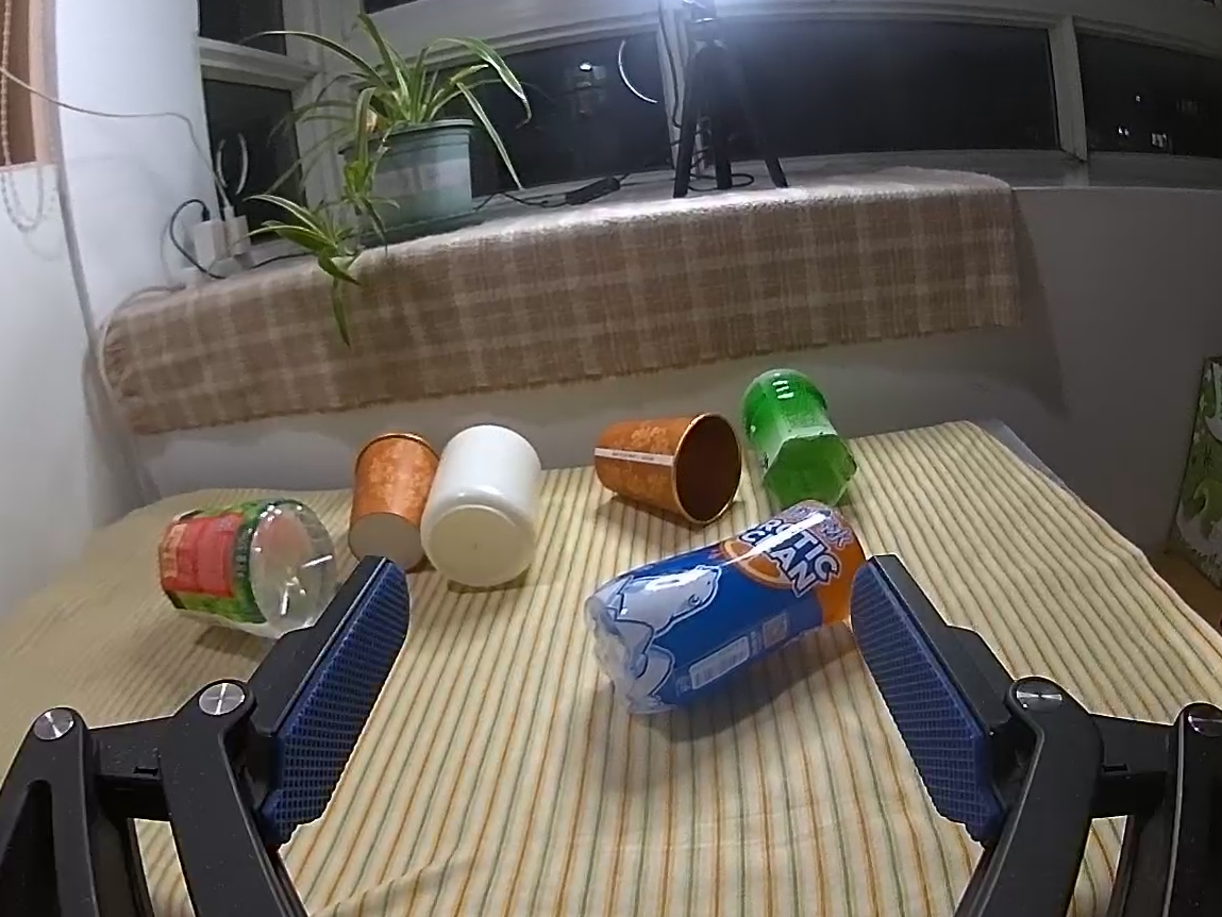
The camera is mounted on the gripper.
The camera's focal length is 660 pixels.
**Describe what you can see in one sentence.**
Several plastic bottles, two orange-brown cups and a white container lie on a striped cloth between two gripper fingers, with a potted plant and a tripod on a ledge by dark windows behind.

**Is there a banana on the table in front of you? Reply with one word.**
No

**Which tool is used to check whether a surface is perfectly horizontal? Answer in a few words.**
A spirit level

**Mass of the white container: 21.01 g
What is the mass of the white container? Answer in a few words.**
21.01 g

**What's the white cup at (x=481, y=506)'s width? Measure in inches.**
Approx. 2.5 in

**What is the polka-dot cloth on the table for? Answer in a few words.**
The tablecloth is striped, not polka-dot; it covers the table.

